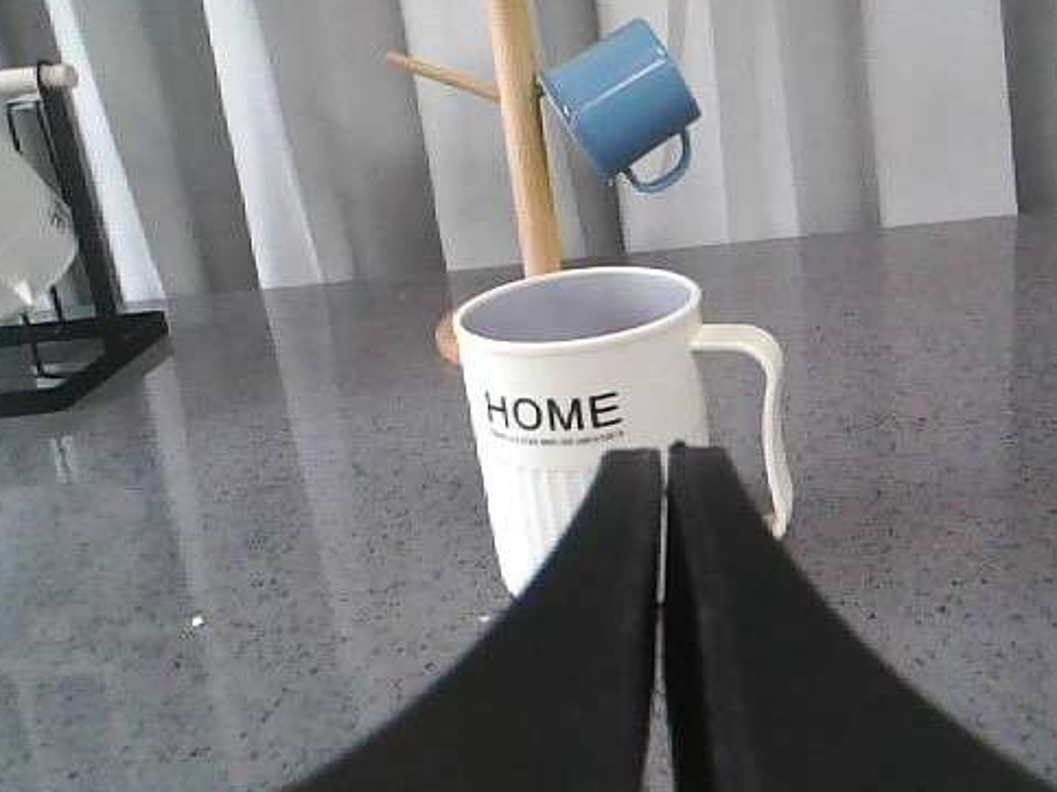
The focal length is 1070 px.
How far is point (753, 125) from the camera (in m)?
0.761
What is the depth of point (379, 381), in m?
0.579
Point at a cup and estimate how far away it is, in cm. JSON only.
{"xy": [620, 95], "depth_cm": 58.4}
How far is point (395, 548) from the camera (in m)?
0.409
